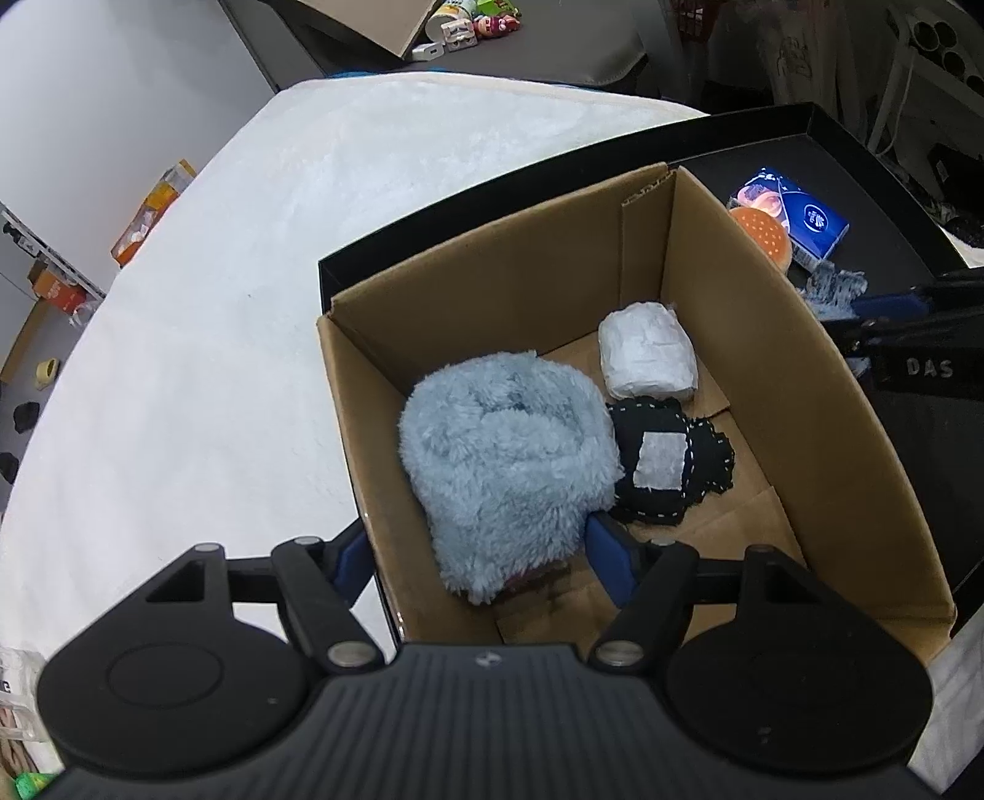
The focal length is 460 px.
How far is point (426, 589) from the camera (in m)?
0.133
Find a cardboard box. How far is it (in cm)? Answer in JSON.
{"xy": [800, 394], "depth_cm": 13.9}
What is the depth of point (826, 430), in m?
0.129
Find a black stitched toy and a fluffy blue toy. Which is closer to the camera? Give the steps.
Black stitched toy: pixel (671, 462), depth ≈ 18.1 cm
Fluffy blue toy: pixel (505, 456), depth ≈ 14.7 cm
Depths: 14.7 < 18.1
Closer: fluffy blue toy
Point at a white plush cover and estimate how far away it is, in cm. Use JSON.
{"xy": [216, 308], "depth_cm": 34.4}
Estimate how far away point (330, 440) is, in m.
0.259
